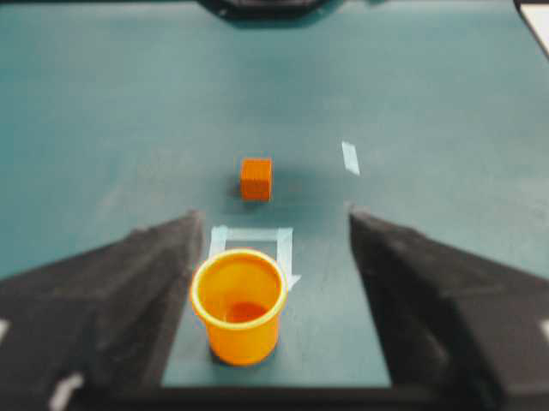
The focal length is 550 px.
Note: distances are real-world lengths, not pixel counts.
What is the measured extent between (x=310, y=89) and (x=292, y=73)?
0.038m

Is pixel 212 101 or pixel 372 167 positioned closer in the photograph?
pixel 372 167

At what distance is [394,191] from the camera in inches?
18.63

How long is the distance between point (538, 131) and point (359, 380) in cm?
32.4

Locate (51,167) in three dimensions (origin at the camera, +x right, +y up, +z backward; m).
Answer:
(-0.196, 0.032, -0.501)

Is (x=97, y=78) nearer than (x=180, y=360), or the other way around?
(x=180, y=360)

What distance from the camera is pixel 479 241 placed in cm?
43.2

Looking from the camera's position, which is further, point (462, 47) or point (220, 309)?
point (462, 47)

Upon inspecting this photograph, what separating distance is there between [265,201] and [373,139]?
0.132 metres

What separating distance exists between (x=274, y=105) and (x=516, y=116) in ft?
0.795

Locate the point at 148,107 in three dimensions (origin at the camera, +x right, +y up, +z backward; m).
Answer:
(-0.120, 0.098, -0.564)

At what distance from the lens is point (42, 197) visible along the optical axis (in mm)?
475

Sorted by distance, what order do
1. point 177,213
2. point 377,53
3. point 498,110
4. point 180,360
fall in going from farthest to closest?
point 377,53
point 498,110
point 177,213
point 180,360

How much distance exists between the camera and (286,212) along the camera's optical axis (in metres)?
0.458

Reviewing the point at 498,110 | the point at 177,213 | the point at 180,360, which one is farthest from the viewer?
the point at 498,110

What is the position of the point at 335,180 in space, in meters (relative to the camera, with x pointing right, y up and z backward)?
(0.063, 0.019, -0.484)

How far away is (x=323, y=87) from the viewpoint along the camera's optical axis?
58.7cm

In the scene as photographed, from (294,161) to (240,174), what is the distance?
5.2 cm

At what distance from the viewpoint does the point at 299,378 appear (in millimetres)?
355

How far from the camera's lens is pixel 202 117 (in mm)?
551

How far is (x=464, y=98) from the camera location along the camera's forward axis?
56.7 centimetres

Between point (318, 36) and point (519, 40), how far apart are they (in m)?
0.240

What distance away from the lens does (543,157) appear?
499mm
